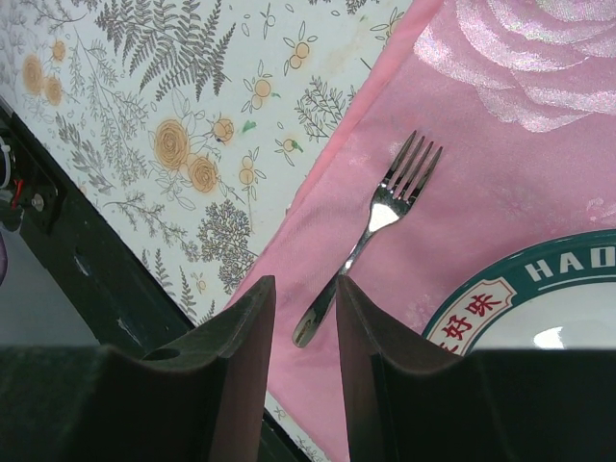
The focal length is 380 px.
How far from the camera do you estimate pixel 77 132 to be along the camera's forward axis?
0.365m

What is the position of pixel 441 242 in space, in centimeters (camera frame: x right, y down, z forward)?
(7.3, 0.4, 20.8)

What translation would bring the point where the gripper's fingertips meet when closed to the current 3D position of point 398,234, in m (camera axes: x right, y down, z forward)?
(0.054, -0.020, 0.070)

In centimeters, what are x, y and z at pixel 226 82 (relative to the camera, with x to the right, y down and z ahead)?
(-5.8, -10.8, 26.6)

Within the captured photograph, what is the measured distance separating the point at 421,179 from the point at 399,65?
0.060m

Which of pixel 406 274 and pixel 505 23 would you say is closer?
pixel 505 23

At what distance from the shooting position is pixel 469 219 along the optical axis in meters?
0.198

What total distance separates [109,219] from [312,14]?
0.264m

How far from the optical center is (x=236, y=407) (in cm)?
7.2

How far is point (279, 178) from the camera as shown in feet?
0.845

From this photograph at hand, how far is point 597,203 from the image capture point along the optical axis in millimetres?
169

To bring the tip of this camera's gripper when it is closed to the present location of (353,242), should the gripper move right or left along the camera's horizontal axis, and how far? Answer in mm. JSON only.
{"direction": "right", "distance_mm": 29}

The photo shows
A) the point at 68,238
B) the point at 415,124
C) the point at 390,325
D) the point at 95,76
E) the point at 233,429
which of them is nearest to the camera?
the point at 233,429

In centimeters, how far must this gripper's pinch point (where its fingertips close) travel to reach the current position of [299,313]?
11.6

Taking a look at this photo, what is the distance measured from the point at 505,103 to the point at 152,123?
0.855 ft

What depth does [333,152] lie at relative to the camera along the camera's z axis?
22.7cm

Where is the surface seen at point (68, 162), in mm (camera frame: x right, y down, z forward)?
(-244, -74, 381)

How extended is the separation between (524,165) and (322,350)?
16.6cm

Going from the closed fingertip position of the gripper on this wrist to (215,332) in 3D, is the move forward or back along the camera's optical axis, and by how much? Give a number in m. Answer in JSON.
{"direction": "back", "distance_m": 0.061}

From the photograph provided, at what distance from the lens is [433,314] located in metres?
0.214

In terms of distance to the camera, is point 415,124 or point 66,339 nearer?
point 415,124

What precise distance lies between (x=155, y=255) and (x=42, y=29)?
25.5 cm

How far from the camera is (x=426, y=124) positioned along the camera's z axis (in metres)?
0.196

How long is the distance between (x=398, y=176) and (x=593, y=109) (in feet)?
0.300

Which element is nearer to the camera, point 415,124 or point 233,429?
point 233,429

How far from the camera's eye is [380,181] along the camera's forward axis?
0.218 meters

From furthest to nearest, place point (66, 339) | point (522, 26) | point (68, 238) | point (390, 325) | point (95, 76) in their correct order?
point (66, 339) > point (68, 238) > point (95, 76) > point (522, 26) > point (390, 325)
